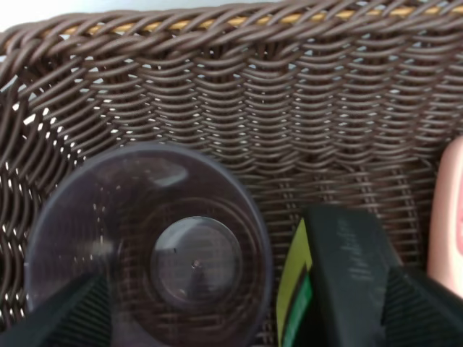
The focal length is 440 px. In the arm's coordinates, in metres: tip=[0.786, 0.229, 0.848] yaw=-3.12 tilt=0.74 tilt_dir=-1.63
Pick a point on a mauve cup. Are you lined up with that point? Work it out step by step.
Mauve cup: at (206, 272)
Where the gripper would land if lowered vertically: (226, 302)
Offset right in the image ≈ -0.011 m
Offset up in the image ≈ 0.015 m
Image right, in the arm's axes = (cos(yaw), sin(yaw)) = (cos(-3.12), sin(-3.12)) = (-1.000, -0.022)
Image up, in the arm's axes = (-sin(yaw), cos(yaw)) = (0.022, -1.000)
Move = offset right * image right + offset up * image up = -0.011 * (-1.000, -0.022) + 0.015 * (0.022, -1.000) = (0.011, -0.015) m
Target = tip + move = (0.786, 0.229) + (0.011, -0.015) = (0.797, 0.214) m
Distance to move = sqrt(0.011^2 + (-0.015)^2) = 0.019 m
Lined up (within 0.02 m)? 0.019 < 0.02, so yes
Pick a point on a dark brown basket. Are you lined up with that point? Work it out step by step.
Dark brown basket: at (327, 101)
Where the gripper would land if lowered vertically: (226, 302)
Offset right in the image ≈ 0.043 m
Offset up in the image ≈ 0.085 m
Image right, in the arm's axes = (cos(yaw), sin(yaw)) = (cos(-3.12), sin(-3.12)) = (-1.000, -0.022)
Image up, in the arm's axes = (-sin(yaw), cos(yaw)) = (0.022, -1.000)
Move = offset right * image right + offset up * image up = 0.043 * (-1.000, -0.022) + 0.085 * (0.022, -1.000) = (-0.041, -0.086) m
Target = tip + move = (0.786, 0.229) + (-0.041, -0.086) = (0.745, 0.143) m
Distance to move = sqrt((-0.041)^2 + (-0.086)^2) = 0.095 m
Lined up (within 0.02 m)? 0.095 >= 0.02, so no
